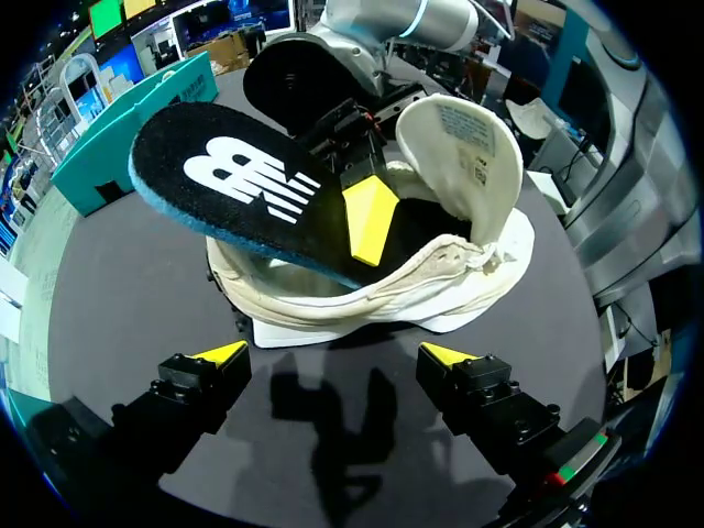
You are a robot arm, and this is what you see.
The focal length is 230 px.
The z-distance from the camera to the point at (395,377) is 17.1 cm.
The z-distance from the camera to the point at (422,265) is 10.3 cm.
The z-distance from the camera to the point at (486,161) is 8.0 cm.
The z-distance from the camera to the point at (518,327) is 18.5 cm.
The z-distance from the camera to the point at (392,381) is 16.9 cm.
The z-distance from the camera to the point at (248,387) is 16.3 cm.
